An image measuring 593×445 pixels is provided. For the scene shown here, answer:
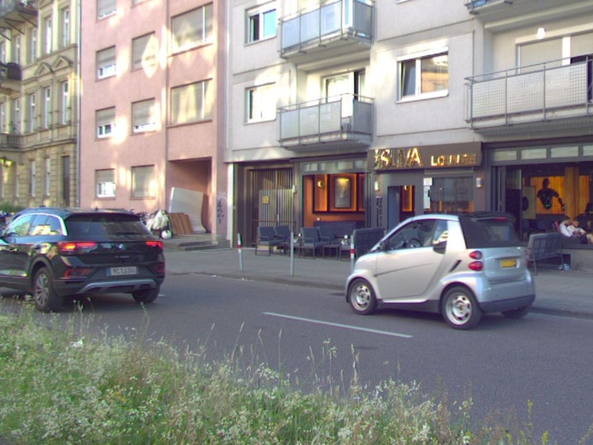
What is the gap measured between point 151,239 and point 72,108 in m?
27.2

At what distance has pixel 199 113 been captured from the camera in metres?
25.6

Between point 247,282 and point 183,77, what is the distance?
13.5 m

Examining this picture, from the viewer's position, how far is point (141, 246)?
9.77 metres

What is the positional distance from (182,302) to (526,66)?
9.99 m

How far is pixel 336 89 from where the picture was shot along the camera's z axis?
69.2 ft

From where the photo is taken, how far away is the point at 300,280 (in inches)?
565

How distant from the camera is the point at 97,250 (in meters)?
9.46

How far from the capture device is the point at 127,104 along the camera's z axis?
30.7 meters

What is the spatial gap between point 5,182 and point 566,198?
35751mm

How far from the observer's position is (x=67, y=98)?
116ft

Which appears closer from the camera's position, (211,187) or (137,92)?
(211,187)

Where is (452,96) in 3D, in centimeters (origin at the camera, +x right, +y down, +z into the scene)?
(413, -324, 1623)

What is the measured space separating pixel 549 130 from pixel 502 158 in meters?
1.58

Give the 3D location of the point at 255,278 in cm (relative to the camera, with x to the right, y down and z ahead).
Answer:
(-91, 127, 1529)

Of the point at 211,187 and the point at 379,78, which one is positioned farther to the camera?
the point at 211,187

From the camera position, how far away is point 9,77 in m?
40.8

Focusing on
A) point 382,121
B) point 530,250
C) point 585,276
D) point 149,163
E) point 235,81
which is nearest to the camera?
point 530,250

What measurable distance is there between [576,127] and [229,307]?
8673mm

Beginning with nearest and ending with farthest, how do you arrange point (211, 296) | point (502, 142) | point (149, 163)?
1. point (211, 296)
2. point (502, 142)
3. point (149, 163)

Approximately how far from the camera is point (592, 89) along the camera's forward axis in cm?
1306

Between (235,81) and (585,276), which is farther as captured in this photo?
(235,81)

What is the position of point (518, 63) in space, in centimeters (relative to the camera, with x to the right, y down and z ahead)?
(567, -399, 1542)
